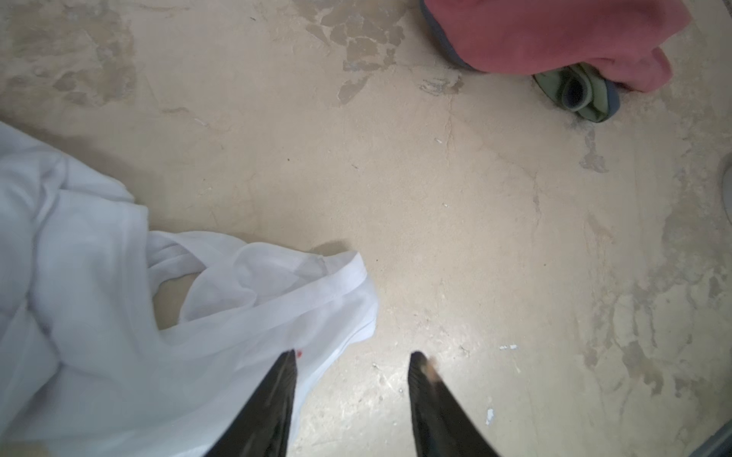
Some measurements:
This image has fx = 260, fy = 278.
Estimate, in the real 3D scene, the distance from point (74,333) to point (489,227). 0.272 m.
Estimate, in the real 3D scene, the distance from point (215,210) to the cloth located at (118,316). 0.077 m.
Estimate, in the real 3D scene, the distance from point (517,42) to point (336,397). 0.268 m.
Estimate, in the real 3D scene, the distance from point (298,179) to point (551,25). 0.200 m.
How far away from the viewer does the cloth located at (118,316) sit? 0.132 m.
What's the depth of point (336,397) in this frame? 0.178 m.
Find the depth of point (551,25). 0.172 m.
